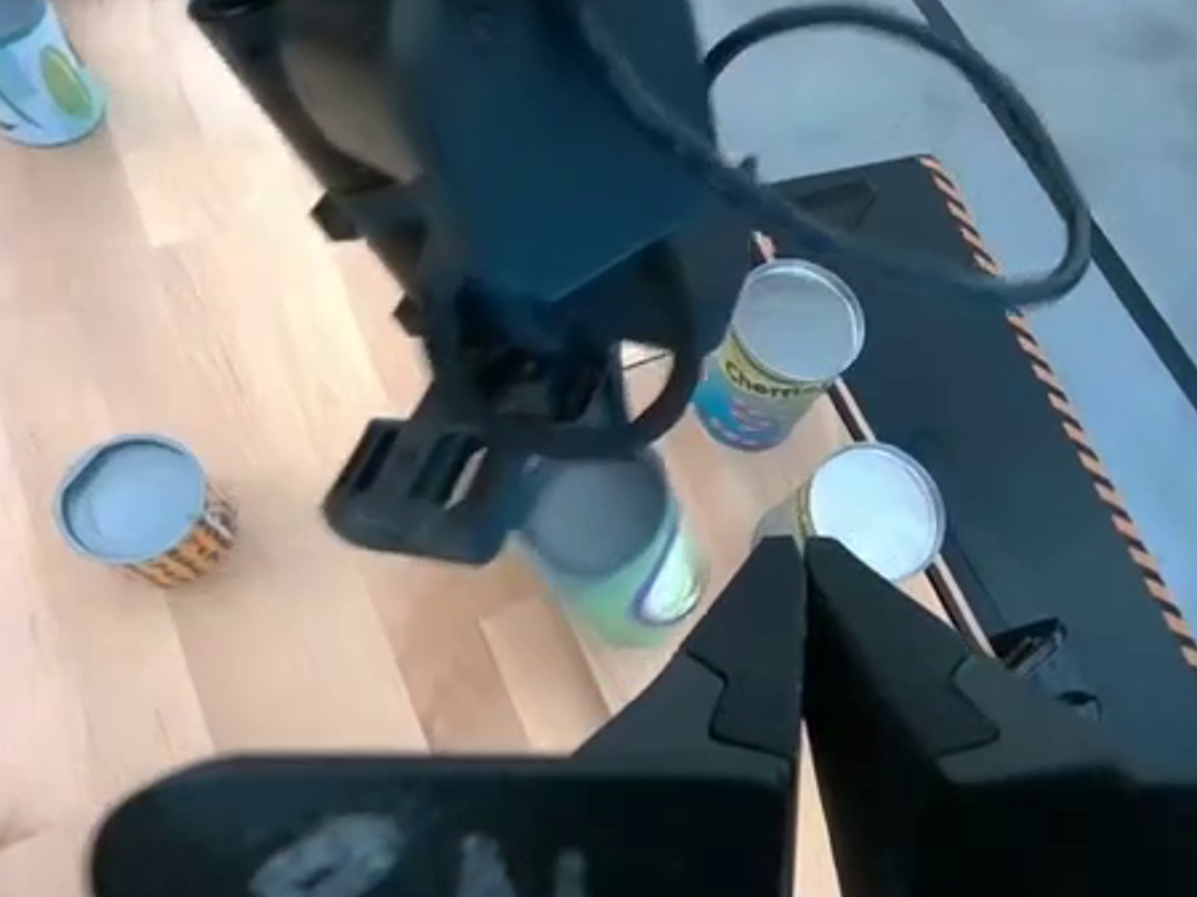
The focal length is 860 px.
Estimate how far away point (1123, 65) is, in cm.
212.7
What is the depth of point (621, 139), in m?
0.16
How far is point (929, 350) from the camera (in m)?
1.64
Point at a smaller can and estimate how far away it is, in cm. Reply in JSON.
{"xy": [871, 504], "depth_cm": 40.2}
